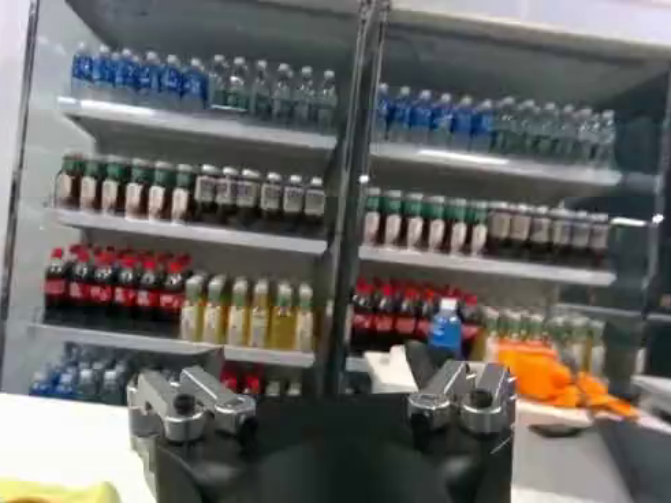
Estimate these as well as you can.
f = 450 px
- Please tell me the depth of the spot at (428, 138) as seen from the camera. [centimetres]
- 157 cm
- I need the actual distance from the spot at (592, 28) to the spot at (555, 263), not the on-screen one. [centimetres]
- 74 cm
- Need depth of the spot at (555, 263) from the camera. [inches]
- 63 in
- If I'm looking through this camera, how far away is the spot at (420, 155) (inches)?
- 58 in
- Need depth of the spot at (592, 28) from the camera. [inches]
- 57 in
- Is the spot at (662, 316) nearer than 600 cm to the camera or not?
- Yes
